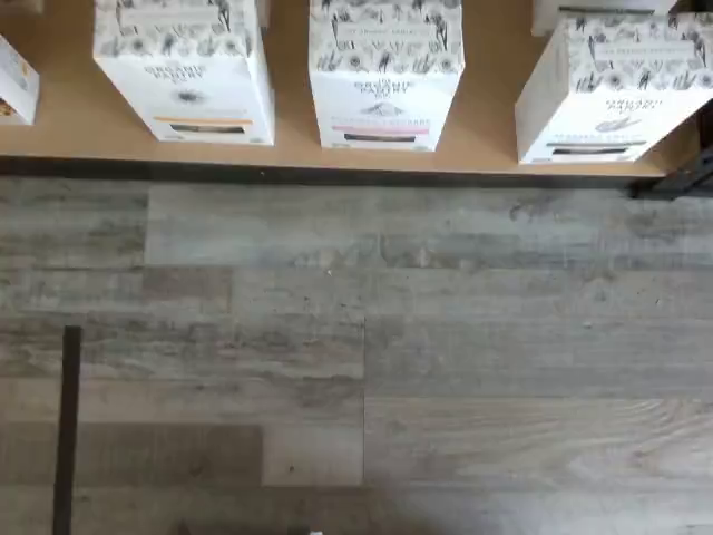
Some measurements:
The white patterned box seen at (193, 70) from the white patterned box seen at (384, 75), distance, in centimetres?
15.6 cm
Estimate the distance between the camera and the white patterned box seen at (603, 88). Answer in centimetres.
52.4 cm
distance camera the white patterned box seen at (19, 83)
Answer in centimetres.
67.3 cm
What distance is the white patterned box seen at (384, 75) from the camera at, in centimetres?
52.8 cm
